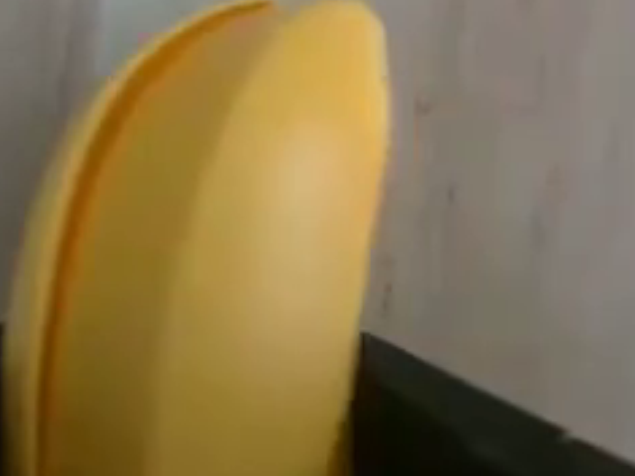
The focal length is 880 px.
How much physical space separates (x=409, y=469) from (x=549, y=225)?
39 mm

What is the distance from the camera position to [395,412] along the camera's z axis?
0.304 feet

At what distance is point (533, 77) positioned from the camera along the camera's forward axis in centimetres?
11.5

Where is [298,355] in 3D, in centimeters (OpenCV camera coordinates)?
(-0.2, 1.1, 8.6)

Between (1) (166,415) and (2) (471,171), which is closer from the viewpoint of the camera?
(1) (166,415)

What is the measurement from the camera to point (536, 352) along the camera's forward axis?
11.5 cm

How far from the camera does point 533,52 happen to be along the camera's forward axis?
11.6 centimetres

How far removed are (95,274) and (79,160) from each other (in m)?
0.012

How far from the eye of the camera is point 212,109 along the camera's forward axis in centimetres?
8.4

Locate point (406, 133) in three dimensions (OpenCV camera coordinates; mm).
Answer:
(10, -13, 112)

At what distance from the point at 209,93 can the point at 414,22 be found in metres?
0.037

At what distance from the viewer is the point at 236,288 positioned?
0.081 metres

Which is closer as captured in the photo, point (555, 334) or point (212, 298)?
point (212, 298)

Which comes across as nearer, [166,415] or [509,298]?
[166,415]

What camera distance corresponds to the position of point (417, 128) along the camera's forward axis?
4.43 inches

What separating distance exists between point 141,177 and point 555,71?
0.187 ft

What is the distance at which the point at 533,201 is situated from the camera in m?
0.115

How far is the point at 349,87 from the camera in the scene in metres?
0.090

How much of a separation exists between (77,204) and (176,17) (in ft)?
0.108

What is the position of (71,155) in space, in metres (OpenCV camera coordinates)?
(-0.025, -0.008, 0.086)
